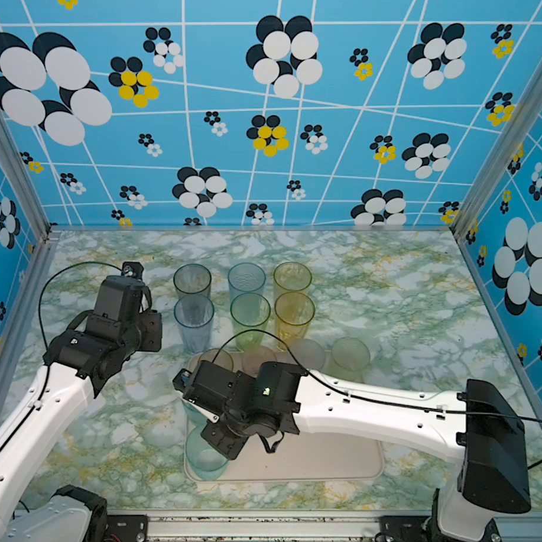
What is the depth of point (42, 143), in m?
1.06
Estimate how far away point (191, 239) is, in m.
1.21
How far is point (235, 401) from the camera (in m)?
0.57
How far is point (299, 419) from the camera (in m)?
0.51
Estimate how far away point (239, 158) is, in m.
1.11
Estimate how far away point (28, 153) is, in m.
1.08
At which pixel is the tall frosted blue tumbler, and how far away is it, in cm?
(242, 277), 100.2 cm
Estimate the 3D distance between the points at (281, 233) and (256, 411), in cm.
76.8
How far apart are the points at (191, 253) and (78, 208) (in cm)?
35.4
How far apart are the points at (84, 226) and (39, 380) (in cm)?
83.1
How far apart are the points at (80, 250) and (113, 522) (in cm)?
68.1
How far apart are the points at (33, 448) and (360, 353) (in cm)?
63.7
